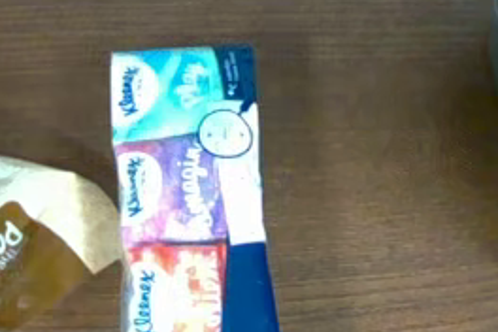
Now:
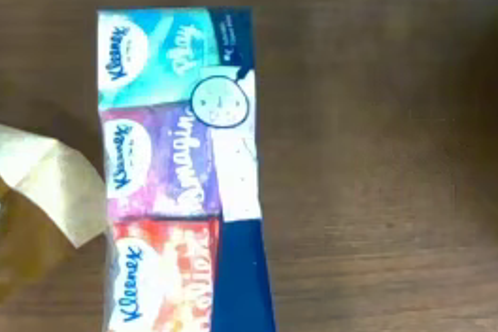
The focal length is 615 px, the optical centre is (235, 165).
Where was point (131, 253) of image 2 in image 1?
[144, 276]
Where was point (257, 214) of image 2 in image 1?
[262, 237]
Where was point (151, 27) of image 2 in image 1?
[161, 66]
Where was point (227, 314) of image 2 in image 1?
[235, 331]
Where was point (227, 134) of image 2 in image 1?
[232, 163]
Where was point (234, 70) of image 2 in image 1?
[238, 104]
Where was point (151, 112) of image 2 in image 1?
[162, 144]
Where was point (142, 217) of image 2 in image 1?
[154, 243]
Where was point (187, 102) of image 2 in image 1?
[194, 135]
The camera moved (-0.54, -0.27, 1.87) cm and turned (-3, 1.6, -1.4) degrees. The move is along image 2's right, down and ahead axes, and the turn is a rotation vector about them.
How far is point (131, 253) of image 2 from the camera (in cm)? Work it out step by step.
Same point in image 1: (144, 276)
Lens distortion: small
Without the rotation = (144, 276) rotated by (3, -1.6, 1.4) degrees = (125, 241)
Disparity in y = 241 - 253 = -12 px
Pixels from centre = 241 - 165 = 76 px
Depth = (focal length × move down - pixels from centre × move ahead) / disparity = (615 × (-0.27) - 76 × 1.87) / (-12) = (-166.05 - 142.12) / (-12) = -308.17 / (-12) = 25.7 cm
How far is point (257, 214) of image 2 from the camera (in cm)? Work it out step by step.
Same point in image 1: (262, 237)
Lens distortion: small
Without the rotation = (262, 237) rotated by (3, -1.6, 1.4) degrees = (243, 205)
Disparity in x = 243 - 257 = -14 px
Pixels from centre = 243 - 235 = 8 px
Depth = (focal length × move right - pixels from centre × move ahead) / disparity = (615 × (-0.54) - 8 × 1.87) / (-14) = (-332.1 - 14.96) / (-14) = -347.06 / (-14) = 24.8 cm
